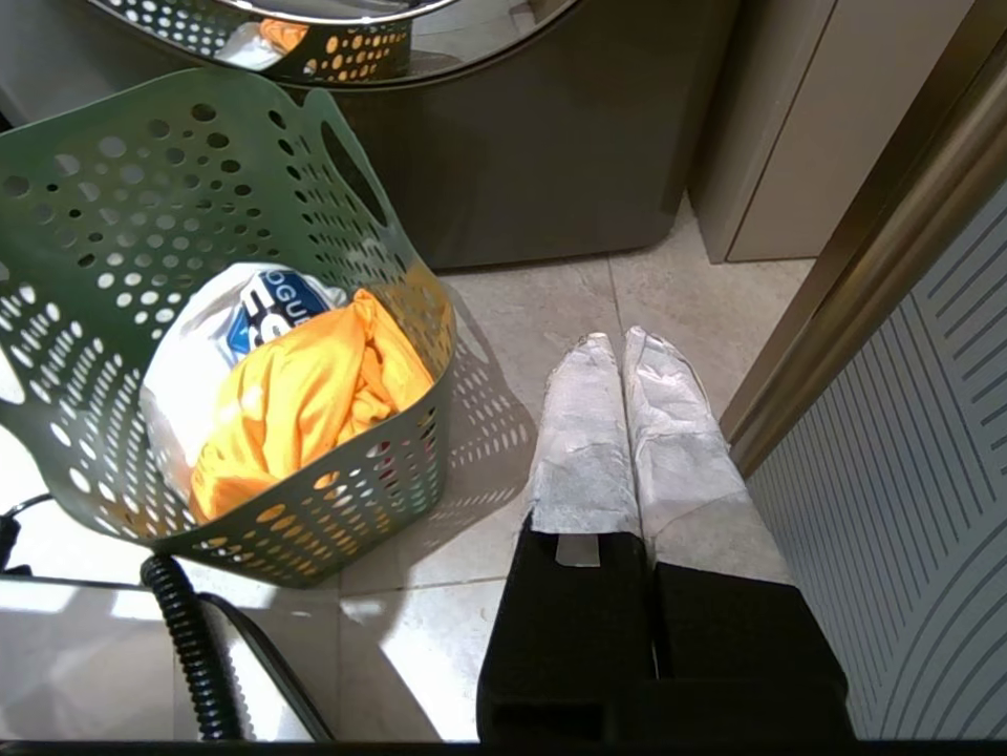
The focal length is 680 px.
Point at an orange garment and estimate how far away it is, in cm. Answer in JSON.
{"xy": [329, 379], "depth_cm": 60.4}
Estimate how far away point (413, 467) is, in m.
0.537
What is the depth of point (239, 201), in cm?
67.3
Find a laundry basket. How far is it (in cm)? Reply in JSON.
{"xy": [194, 176], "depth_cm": 63.1}
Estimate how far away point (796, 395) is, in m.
0.319
